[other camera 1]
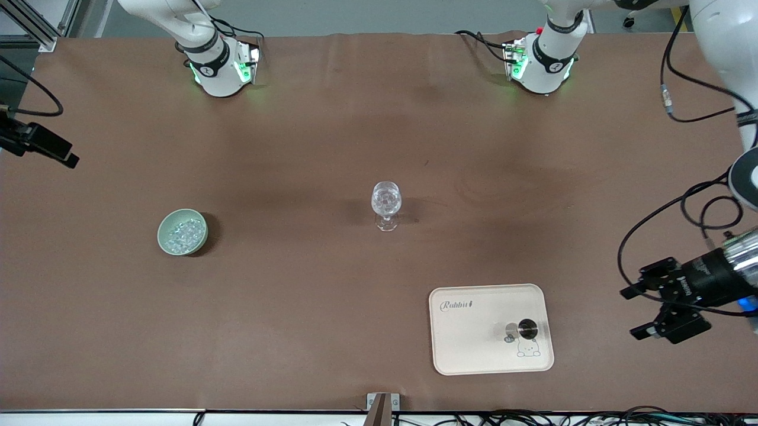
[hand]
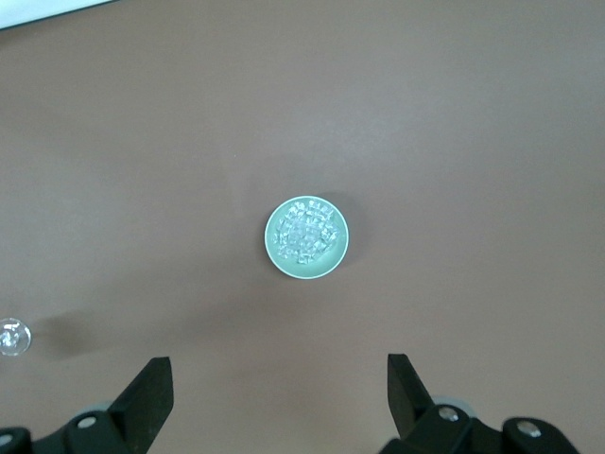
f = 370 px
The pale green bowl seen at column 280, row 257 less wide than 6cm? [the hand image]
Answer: no
